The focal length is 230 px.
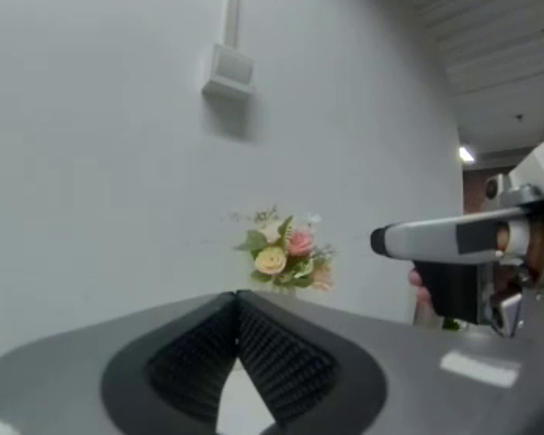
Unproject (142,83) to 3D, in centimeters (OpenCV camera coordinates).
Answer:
(-20.5, -21.6, 30.3)

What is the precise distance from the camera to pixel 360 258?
2.210 feet

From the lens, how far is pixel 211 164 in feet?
1.275

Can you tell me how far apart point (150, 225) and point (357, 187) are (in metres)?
0.540

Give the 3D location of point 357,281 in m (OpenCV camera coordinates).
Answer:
(0.244, 0.183, 0.671)

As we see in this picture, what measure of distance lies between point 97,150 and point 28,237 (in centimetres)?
16.4

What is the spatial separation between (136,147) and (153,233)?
0.455 ft

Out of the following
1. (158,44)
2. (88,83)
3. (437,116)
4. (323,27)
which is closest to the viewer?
(88,83)

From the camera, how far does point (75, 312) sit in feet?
0.879

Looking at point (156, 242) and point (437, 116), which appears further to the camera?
point (437, 116)

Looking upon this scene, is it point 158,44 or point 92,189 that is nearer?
point 92,189

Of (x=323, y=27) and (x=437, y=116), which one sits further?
(x=437, y=116)

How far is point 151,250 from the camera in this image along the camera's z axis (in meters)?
0.337

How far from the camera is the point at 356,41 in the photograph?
670mm

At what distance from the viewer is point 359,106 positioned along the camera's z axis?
26.01 inches

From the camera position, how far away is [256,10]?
1.394ft

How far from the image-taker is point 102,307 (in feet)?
0.960

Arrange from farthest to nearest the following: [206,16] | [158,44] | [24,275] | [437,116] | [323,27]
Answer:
1. [437,116]
2. [323,27]
3. [206,16]
4. [158,44]
5. [24,275]

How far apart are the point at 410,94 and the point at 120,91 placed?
114.1 centimetres

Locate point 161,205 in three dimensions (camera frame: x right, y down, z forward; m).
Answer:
(-0.172, -0.016, 0.341)

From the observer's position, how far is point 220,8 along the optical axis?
0.372 m

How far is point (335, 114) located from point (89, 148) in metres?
0.574

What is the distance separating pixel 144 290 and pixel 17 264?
0.638ft
